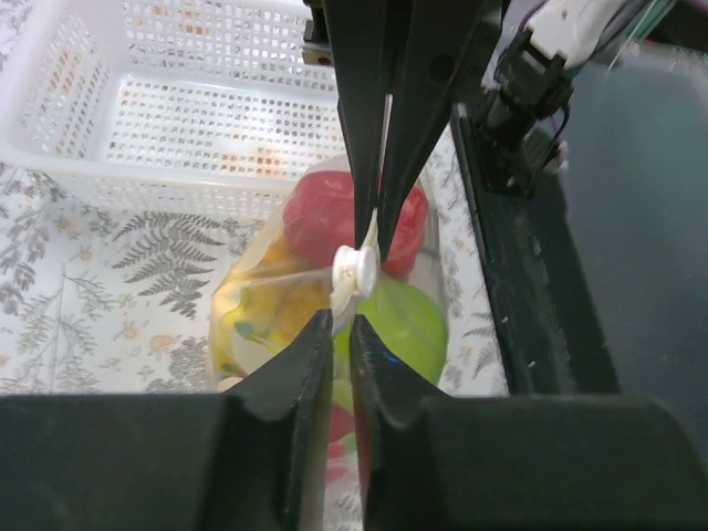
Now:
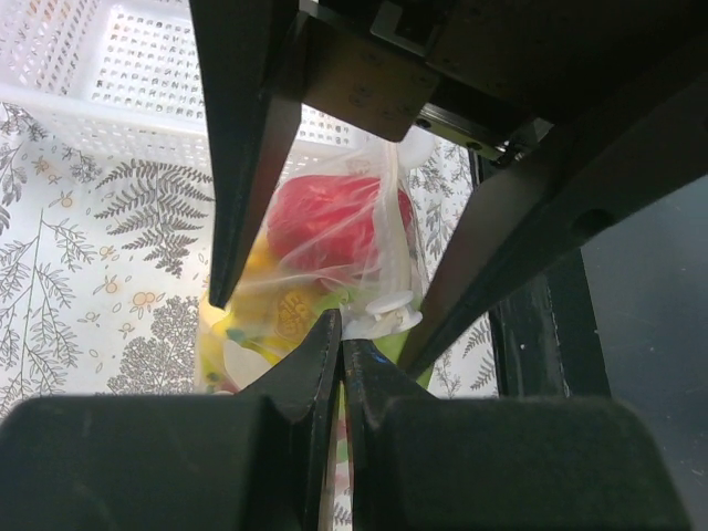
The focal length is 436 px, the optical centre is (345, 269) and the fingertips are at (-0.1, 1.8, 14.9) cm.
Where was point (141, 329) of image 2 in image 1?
[159, 371]
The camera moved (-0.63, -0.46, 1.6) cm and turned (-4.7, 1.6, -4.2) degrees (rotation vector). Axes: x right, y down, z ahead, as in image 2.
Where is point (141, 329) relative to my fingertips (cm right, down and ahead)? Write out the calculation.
In image 1: (159, 371)
Lens distortion: small
Without the rotation = (159, 371) rotated by (4.7, -1.6, 4.2) degrees = (142, 321)
Disparity in y = 321 - 329 = -8 px, too small to triangulate
Depth ≈ 34.5 cm
Right of the camera ≈ -16.3 cm
Down from the camera ≈ 4.8 cm
Offset = (right, down, depth) - fingertips = (-16.3, 4.8, 34.5) - (-0.1, 1.8, 14.9) = (-16.2, 3.0, 19.6) cm
Would closing now pinch that exact spot? no
